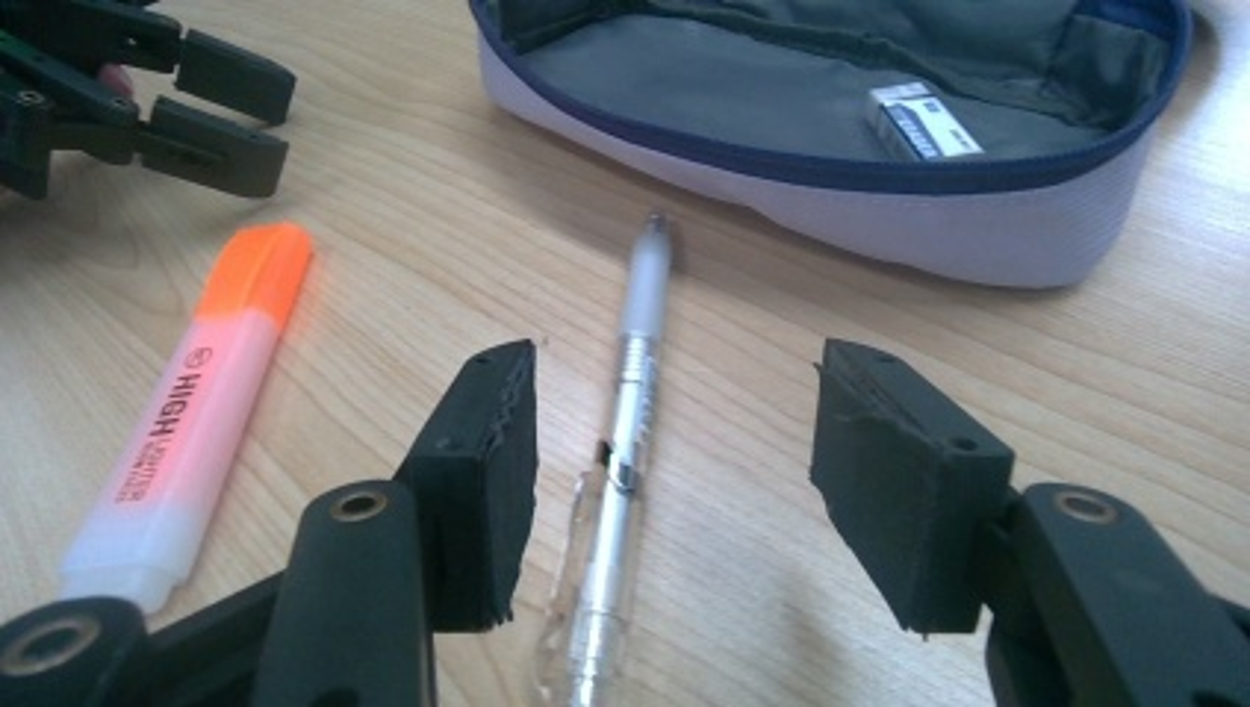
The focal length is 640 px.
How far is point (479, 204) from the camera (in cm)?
22.1
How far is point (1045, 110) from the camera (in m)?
0.202
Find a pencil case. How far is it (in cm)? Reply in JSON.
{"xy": [756, 98], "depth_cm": 22.8}
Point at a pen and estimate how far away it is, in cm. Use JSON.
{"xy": [137, 543], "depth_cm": 13.6}
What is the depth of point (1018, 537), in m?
0.066
